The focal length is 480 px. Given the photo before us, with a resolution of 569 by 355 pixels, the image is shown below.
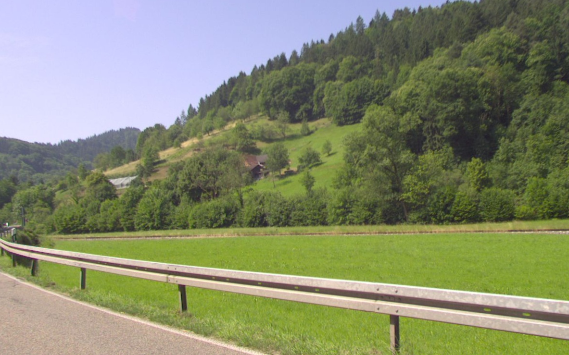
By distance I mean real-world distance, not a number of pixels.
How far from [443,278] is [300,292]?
25.0ft

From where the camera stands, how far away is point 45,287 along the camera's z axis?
461 inches

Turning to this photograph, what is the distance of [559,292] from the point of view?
1923 centimetres

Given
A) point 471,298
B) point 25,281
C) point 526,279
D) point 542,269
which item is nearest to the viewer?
point 25,281

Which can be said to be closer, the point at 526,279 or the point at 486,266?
the point at 526,279

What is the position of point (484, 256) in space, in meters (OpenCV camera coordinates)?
(13.78, 5.26, 32.44)

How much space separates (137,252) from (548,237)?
143ft

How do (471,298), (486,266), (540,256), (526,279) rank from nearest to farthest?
(471,298) → (526,279) → (486,266) → (540,256)

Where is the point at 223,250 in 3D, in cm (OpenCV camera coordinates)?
(-643, 756, 5087)

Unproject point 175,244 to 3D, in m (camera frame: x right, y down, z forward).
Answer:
(-14.87, 8.94, 65.57)

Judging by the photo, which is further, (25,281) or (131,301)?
(131,301)

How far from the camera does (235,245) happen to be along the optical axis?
181 feet

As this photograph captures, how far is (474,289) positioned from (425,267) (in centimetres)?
758

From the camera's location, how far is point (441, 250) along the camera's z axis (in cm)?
3672

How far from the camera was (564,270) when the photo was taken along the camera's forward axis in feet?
80.3

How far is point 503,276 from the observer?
23909 millimetres

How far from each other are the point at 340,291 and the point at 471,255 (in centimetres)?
1406

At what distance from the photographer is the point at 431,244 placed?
42.1m

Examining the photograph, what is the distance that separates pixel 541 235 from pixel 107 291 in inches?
1471

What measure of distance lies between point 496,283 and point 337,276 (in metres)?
9.29

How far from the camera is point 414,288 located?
2267cm

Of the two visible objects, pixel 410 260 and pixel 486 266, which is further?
pixel 410 260

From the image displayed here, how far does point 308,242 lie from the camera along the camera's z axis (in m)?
52.7
